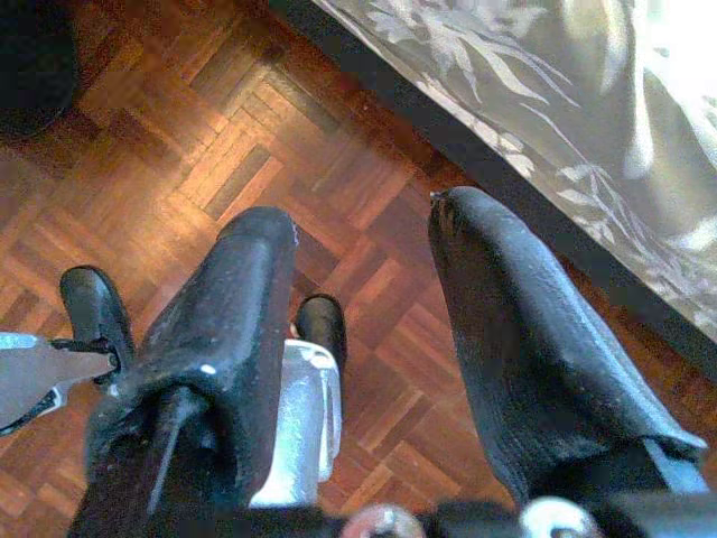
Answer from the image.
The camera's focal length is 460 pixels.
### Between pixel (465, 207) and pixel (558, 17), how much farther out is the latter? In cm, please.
19.8

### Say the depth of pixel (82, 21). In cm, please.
63.6

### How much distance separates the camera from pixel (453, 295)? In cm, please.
8.8

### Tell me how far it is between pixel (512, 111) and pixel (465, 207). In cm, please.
35.9

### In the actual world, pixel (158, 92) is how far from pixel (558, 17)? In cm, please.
56.2

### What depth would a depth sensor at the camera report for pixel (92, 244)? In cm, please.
66.1

